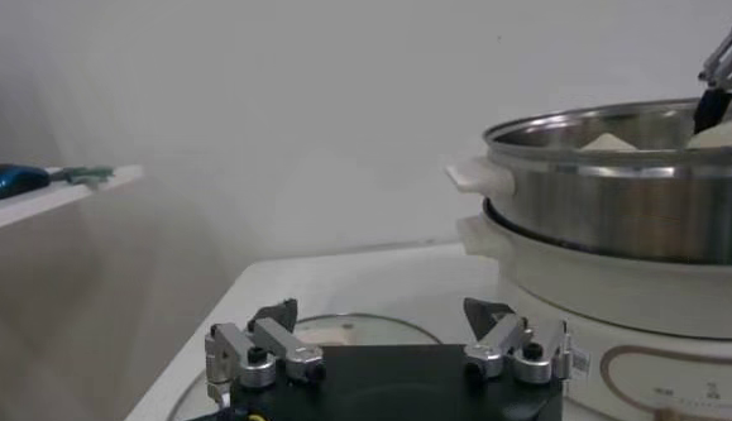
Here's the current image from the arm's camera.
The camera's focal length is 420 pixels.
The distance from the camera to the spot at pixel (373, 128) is 69 cm.
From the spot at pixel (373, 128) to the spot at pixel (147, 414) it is 49 cm.
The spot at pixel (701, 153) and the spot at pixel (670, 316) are 11 cm apart.
